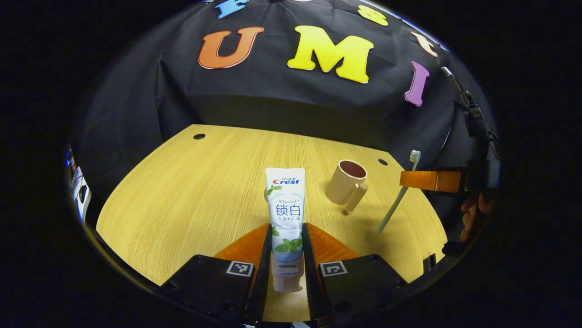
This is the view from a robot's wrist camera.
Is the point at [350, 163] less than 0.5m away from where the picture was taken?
Yes
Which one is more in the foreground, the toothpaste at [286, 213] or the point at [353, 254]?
The point at [353, 254] is closer.
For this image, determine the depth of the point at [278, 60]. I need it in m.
0.411m from the camera.
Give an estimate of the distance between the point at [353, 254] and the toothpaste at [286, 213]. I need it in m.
Close to 0.074m.
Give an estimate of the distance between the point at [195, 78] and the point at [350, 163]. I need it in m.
roughly 0.720m
